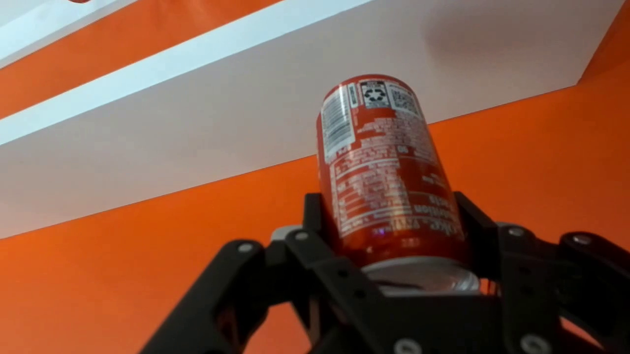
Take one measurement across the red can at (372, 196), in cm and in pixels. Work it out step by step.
Real span ≈ 5.2 cm
Edges: (327, 211), (445, 174)
Span in pixels = √((445 − 327)² + (211 − 174)²) = 124 px
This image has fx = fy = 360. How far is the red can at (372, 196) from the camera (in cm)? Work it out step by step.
Distance = focal length × real span ÷ span in pixels = 360 × 5.2 ÷ 124 = 15.1 cm
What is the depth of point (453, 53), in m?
0.268
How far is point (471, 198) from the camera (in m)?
0.353
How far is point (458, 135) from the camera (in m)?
0.375
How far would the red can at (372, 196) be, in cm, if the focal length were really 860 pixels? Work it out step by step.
Distance = focal length × real span ÷ span in pixels = 860 × 5.2 ÷ 124 = 36.1 cm
